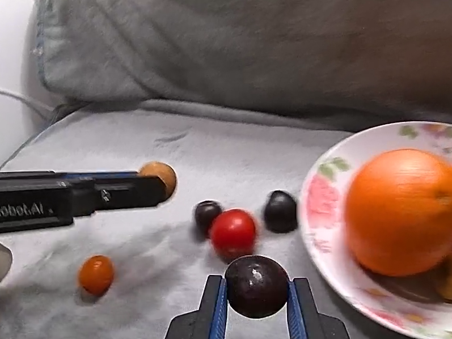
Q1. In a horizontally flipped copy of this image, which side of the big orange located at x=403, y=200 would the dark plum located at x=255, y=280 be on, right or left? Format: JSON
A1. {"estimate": "right"}

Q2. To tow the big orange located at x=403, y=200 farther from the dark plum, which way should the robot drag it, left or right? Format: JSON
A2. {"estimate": "right"}

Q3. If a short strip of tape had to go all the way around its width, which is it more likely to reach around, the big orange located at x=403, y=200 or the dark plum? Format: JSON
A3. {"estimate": "the dark plum"}

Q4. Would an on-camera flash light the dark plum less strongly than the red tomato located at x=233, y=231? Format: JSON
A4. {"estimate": "no"}

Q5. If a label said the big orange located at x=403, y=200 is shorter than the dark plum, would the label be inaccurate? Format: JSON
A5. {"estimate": "yes"}

